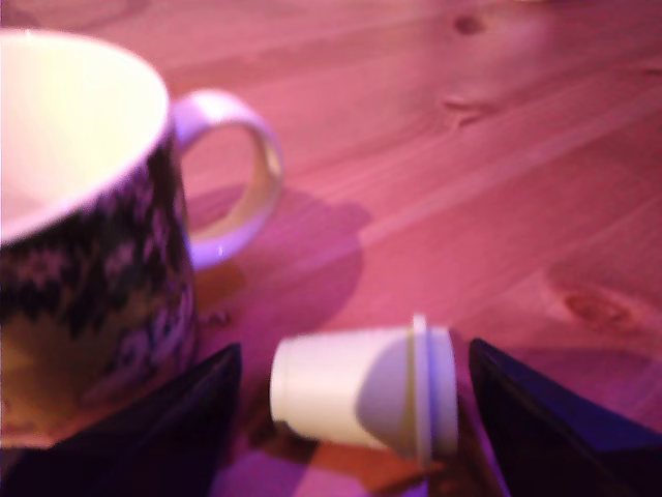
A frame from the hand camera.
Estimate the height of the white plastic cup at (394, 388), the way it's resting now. 34 millimeters.
